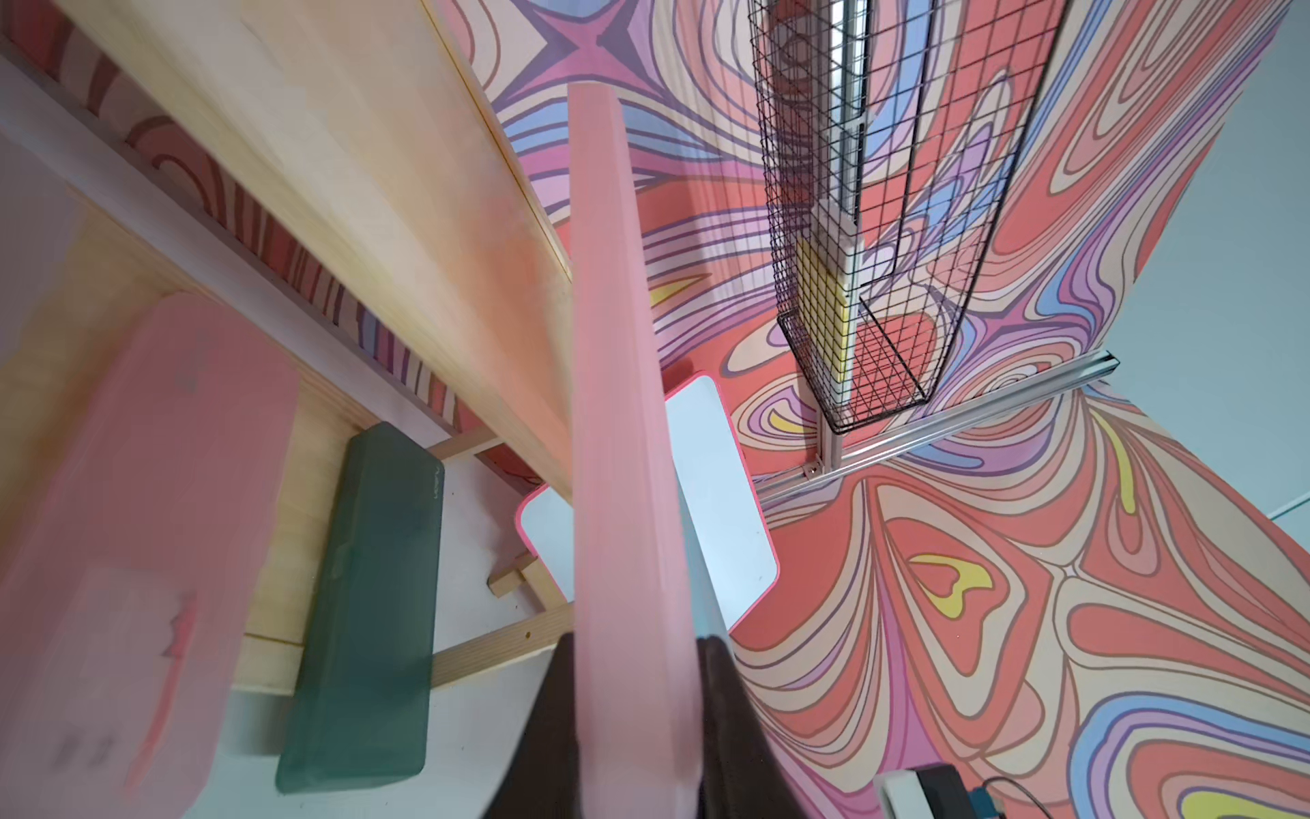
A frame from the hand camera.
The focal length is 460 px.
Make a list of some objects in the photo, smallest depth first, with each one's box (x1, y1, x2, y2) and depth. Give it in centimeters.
1. wooden board: [234, 603, 574, 695], 22.1 cm
2. dark green box: [276, 423, 444, 794], 23.1 cm
3. wooden board: [428, 426, 504, 461], 38.3 cm
4. black wire basket: [750, 0, 1065, 434], 42.3 cm
5. white board with red edge: [516, 373, 778, 629], 63.1 cm
6. metal rail: [755, 350, 1120, 504], 77.7 cm

